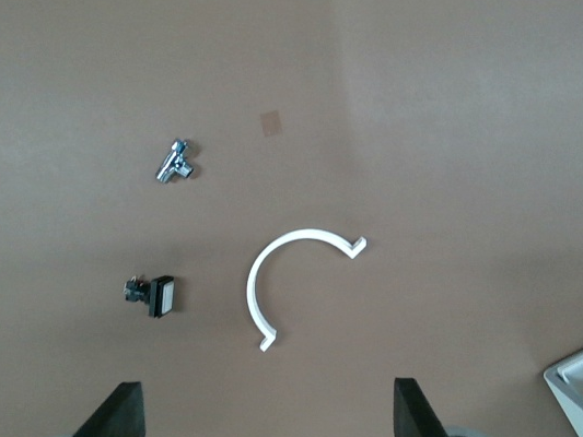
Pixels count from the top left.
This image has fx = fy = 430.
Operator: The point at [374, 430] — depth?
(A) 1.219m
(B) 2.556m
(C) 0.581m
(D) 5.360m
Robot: C
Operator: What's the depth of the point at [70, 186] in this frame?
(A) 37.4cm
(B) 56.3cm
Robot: B
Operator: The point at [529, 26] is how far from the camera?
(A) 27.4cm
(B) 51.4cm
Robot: B
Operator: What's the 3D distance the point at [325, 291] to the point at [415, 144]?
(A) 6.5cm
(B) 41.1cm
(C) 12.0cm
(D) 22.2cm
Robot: D
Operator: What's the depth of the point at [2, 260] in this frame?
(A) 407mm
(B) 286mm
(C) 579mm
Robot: C
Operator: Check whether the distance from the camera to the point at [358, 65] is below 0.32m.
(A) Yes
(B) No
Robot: B
